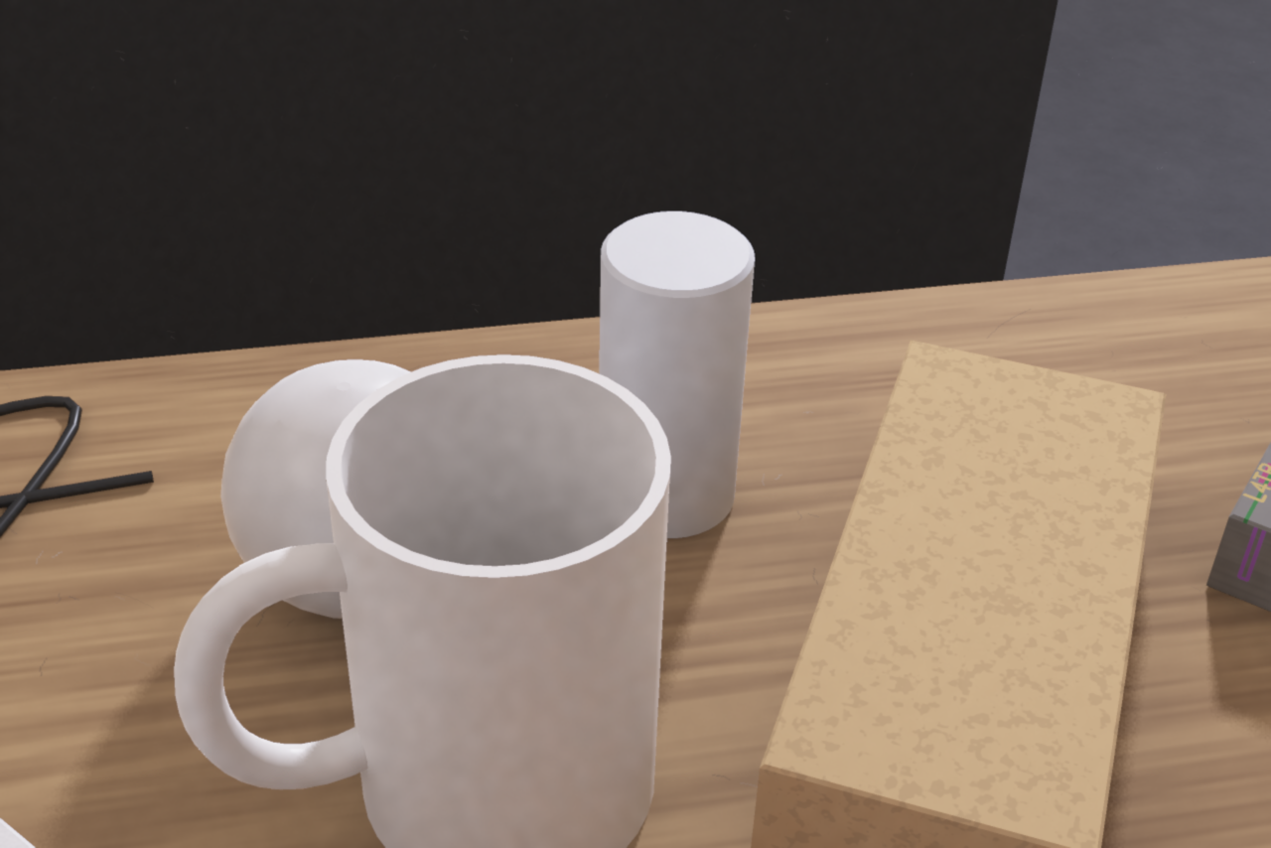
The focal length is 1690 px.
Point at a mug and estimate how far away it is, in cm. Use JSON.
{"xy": [474, 650], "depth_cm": 33.1}
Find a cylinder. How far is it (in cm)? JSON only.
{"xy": [682, 348], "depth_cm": 43.1}
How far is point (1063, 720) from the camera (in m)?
0.379
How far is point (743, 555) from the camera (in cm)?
47.0
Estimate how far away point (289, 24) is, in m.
0.837
